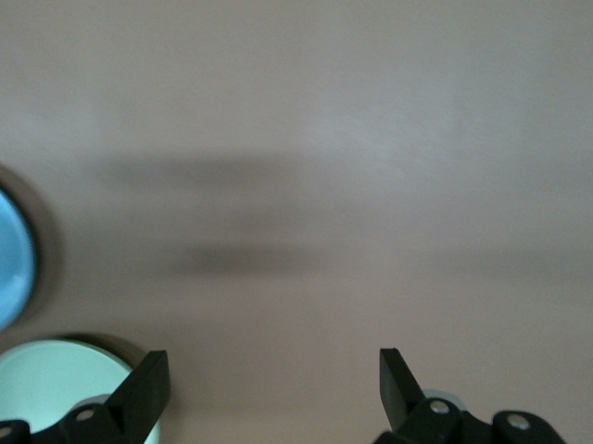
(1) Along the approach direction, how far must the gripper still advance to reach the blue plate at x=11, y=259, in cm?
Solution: About 21.4 cm.
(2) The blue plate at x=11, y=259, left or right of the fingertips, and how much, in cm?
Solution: Left 28.9 cm.
